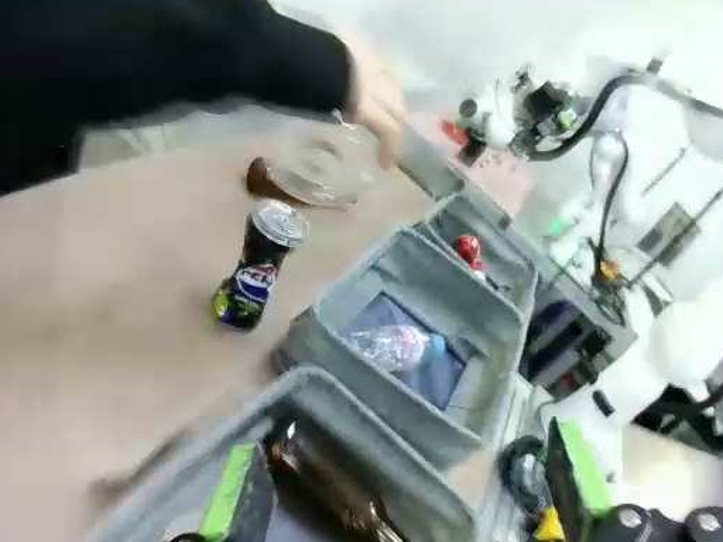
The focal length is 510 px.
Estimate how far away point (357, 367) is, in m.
0.465
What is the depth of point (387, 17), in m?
2.991
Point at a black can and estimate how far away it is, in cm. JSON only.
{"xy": [277, 226], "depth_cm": 45.1}
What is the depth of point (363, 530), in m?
0.406
